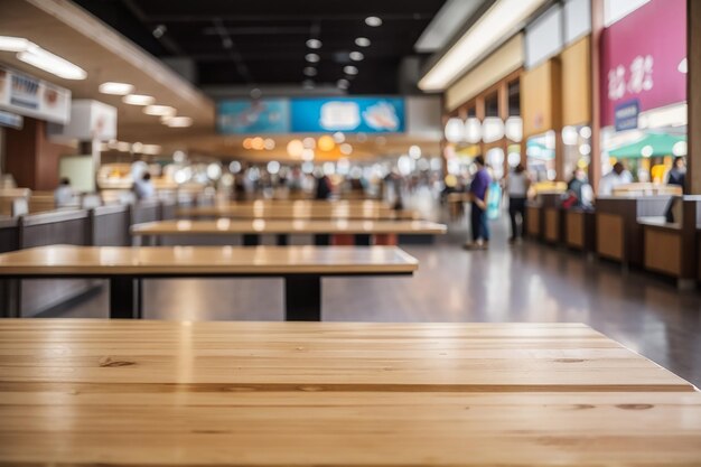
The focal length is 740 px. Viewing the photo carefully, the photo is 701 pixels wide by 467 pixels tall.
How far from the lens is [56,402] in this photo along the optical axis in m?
1.49

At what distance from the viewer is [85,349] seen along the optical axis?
197 centimetres

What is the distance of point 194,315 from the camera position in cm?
607

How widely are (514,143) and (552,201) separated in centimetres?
442

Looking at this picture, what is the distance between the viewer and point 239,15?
49.4ft

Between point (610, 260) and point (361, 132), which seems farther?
point (361, 132)

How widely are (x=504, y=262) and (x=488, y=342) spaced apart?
7.87 meters

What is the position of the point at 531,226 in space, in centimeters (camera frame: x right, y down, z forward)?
(326, -12, 1339)

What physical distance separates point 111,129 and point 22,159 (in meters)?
1.85

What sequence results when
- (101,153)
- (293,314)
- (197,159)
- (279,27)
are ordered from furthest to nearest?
(197,159)
(101,153)
(279,27)
(293,314)

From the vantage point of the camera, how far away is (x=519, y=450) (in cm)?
125

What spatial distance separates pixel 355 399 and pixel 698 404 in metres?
0.69

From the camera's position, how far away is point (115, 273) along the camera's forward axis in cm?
369

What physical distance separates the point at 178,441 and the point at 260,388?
36 cm

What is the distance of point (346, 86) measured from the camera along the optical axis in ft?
91.7

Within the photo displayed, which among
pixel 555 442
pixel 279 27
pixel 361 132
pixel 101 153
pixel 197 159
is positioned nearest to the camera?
pixel 555 442

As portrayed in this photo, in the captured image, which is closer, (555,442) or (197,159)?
(555,442)

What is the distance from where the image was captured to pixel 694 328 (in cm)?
531

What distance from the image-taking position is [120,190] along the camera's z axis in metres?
16.8

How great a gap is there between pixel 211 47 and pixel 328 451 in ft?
64.1

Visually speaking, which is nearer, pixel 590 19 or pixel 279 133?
pixel 590 19

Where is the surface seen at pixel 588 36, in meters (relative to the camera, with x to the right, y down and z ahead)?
(3.58, -2.97, 11.17)

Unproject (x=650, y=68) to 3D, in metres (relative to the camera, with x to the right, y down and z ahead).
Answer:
(3.76, -2.07, 9.33)
